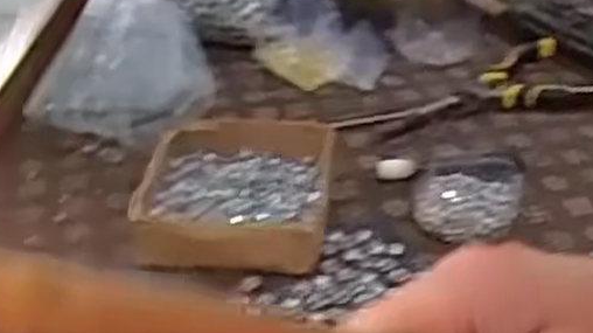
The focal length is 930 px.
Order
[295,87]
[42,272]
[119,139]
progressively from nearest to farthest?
1. [42,272]
2. [119,139]
3. [295,87]

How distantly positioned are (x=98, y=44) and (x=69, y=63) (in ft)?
0.098

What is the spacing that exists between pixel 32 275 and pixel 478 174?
509 mm

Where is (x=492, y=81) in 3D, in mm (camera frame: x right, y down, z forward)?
(173, -76, 817)

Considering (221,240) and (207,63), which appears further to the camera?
(207,63)

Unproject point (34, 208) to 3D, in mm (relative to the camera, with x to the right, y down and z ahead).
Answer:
(-193, 31, 689)

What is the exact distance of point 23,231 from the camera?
67.8 centimetres

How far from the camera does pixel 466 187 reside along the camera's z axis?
25.84 inches

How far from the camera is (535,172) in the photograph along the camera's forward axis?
70.6cm

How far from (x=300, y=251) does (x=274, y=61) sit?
30.5 cm

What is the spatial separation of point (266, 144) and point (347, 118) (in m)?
0.101

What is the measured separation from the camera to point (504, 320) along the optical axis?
10.45 inches

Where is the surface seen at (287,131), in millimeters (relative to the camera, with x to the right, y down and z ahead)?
(-7, -27, 719)

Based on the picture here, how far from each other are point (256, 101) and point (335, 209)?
0.185 m

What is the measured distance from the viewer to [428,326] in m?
0.268

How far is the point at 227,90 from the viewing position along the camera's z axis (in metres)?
0.828

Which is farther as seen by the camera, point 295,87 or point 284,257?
point 295,87

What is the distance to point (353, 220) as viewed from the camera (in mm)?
655

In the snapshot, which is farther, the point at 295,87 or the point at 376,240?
the point at 295,87

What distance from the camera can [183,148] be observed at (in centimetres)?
69.4

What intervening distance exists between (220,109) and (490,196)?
0.904 feet

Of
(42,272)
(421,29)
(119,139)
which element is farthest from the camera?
(421,29)

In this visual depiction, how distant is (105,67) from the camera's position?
2.491ft
